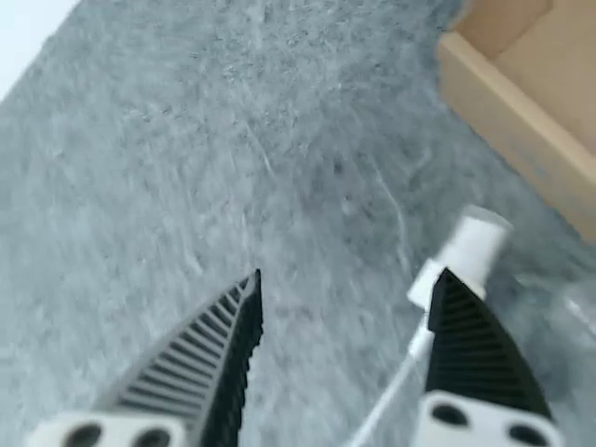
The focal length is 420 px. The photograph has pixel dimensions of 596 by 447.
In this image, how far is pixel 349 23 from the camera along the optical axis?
8.08 inches

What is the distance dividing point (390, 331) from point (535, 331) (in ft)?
0.185

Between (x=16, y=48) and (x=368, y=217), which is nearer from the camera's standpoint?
(x=368, y=217)

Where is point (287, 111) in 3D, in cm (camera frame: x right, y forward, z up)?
(-0.5, 21.2, 5.8)

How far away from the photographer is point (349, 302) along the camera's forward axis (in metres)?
0.193

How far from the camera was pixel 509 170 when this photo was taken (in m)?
0.175

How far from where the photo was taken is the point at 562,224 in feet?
0.547

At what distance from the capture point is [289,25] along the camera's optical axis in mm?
217

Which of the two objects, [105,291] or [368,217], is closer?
[368,217]

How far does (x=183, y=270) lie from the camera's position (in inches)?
8.81

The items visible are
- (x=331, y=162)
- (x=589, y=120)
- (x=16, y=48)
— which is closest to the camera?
(x=589, y=120)

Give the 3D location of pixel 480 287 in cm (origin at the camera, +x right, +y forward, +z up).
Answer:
(7.2, 16.7, -2.4)

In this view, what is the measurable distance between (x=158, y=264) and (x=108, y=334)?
0.051m

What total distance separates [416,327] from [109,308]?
16.7cm

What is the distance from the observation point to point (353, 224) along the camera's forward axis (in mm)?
195

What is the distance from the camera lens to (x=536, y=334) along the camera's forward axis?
166 millimetres

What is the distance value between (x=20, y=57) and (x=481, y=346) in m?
0.349

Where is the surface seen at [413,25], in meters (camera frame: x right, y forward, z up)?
(0.053, 0.194, 0.092)

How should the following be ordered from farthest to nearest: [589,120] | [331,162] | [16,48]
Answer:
[16,48] > [331,162] > [589,120]

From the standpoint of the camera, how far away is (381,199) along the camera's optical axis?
0.629 feet

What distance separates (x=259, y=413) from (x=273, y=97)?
15.6 centimetres

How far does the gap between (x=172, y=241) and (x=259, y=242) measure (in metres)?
0.052

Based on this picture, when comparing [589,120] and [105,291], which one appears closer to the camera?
[589,120]
